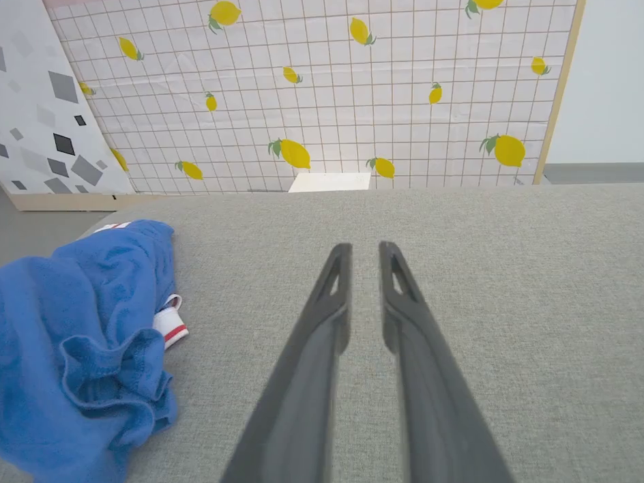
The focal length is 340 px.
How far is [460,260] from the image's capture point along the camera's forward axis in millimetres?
297

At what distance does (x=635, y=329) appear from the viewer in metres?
0.218

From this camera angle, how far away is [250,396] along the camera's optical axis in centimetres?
23.0

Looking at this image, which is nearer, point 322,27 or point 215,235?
point 215,235

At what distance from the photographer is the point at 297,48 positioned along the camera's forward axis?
775 millimetres

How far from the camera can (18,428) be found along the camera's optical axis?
0.183 m

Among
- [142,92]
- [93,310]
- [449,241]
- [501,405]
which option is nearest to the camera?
[501,405]

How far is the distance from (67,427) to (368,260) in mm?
233

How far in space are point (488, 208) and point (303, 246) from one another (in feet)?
0.702

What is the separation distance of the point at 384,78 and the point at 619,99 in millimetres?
712

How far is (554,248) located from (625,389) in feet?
0.457

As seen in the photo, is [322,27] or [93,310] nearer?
[93,310]

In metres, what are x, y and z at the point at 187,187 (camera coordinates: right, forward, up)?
(-0.423, 1.083, 0.172)

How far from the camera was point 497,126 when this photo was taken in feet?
2.598

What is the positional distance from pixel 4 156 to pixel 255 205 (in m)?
1.239

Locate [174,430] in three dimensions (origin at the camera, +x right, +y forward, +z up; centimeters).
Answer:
(-9.4, 22.2, -12.1)

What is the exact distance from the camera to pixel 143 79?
895mm

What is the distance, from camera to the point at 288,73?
32.07 inches

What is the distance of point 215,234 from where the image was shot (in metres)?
0.391

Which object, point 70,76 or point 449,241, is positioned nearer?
point 449,241

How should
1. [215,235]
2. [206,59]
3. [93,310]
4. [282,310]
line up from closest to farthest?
[93,310] < [282,310] < [215,235] < [206,59]

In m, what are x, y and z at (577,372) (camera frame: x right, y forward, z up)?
(0.168, 0.203, -0.087)

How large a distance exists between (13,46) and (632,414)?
1.396m
